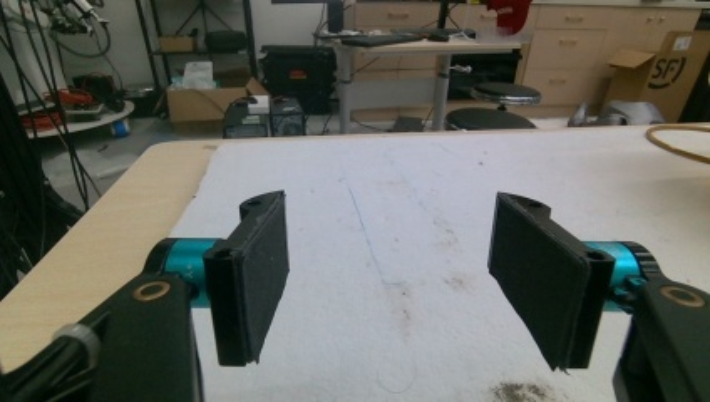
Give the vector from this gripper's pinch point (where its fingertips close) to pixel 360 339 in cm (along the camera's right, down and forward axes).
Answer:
(-0.7, 6.2, 6.8)

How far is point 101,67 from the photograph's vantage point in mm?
2643

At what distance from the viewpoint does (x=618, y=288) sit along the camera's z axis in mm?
71

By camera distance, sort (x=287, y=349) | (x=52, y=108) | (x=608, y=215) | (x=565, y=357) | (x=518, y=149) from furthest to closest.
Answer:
(x=52, y=108), (x=518, y=149), (x=608, y=215), (x=287, y=349), (x=565, y=357)

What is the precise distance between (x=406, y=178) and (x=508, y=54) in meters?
2.79

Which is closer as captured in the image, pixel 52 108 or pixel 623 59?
pixel 52 108

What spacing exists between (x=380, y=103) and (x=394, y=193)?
1730 mm

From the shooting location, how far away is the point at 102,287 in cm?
23.6

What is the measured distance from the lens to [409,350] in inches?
6.92

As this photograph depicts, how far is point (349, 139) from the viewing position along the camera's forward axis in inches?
17.20

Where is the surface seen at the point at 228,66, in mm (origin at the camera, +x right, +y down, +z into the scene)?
(-963, -1023, 2750)

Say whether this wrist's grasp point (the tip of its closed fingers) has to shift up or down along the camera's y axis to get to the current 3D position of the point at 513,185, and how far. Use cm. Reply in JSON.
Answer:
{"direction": "up", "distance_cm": 2.2}

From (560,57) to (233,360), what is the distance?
3206 millimetres

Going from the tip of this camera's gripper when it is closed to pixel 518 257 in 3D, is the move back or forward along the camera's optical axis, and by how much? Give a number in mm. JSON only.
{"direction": "back", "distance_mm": 22}

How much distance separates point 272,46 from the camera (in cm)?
260.7

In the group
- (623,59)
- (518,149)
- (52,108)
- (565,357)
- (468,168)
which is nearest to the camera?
(565,357)

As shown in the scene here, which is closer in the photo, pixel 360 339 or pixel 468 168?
pixel 360 339

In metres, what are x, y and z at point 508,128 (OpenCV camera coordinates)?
(0.527, -0.251, 1.251)

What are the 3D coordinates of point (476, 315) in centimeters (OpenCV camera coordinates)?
(6.5, 6.2, 19.5)

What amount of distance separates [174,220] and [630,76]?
320.2 cm

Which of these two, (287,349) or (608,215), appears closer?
(287,349)

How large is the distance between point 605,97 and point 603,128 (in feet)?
9.59

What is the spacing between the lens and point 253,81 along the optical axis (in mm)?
2504

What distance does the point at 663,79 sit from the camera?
8.086 feet

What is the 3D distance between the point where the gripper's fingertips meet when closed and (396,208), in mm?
185

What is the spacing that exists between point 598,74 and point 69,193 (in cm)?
347.2

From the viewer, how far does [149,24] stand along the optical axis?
2.69m
